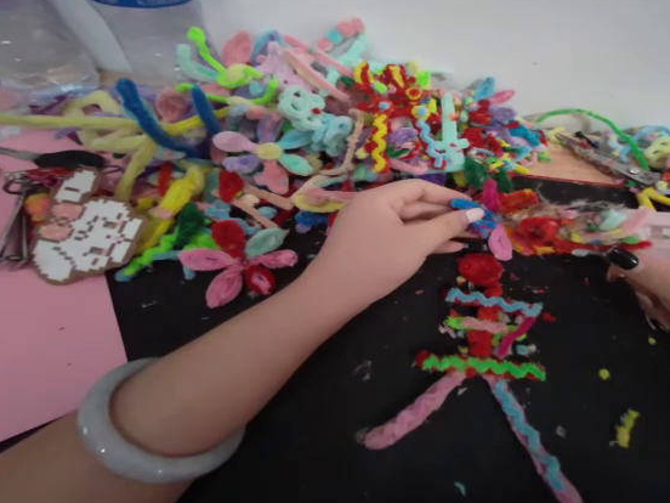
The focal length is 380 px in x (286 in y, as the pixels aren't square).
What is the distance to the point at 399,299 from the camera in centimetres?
27.0

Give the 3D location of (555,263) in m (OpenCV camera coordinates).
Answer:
(0.167, 0.015, 0.277)

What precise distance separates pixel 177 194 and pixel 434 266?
18.6cm

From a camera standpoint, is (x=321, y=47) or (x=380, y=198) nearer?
(x=380, y=198)

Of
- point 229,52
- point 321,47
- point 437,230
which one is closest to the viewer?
point 437,230

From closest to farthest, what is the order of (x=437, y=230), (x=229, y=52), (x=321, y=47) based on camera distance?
(x=437, y=230)
(x=321, y=47)
(x=229, y=52)

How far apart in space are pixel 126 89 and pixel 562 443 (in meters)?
0.354

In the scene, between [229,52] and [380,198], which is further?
[229,52]

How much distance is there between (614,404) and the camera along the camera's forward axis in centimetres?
23.6

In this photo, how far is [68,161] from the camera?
0.328 meters

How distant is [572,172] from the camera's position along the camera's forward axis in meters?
0.316

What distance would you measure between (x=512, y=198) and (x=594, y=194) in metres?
0.130

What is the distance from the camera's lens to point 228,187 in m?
0.276

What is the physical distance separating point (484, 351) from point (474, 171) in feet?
0.526

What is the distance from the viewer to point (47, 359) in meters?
0.265

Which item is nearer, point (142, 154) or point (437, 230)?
point (437, 230)

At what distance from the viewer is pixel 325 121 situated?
260 mm

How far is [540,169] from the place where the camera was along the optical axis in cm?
31.3

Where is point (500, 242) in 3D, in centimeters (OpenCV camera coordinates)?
(11.0, -0.6, 24.5)

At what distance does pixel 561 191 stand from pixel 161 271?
31.9cm

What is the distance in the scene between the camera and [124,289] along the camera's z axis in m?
0.282

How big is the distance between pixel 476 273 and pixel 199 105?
235 millimetres

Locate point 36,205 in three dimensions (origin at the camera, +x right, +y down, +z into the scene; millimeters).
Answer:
(-188, -44, 289)
